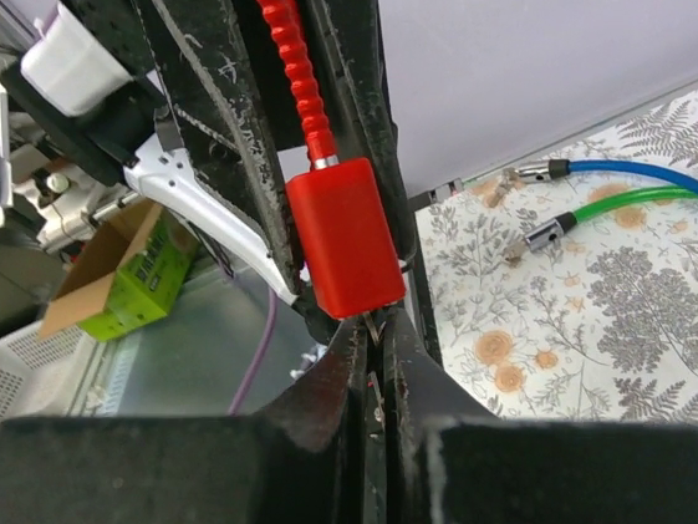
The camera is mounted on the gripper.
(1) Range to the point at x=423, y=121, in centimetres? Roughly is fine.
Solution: 76
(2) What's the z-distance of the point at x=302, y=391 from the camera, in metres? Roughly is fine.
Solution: 0.09
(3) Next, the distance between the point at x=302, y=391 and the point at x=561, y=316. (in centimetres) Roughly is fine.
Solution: 48
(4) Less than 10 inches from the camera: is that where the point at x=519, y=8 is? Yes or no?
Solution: No.
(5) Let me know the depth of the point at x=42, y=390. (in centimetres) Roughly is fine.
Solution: 118
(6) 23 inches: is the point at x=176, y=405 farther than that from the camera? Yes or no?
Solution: Yes.
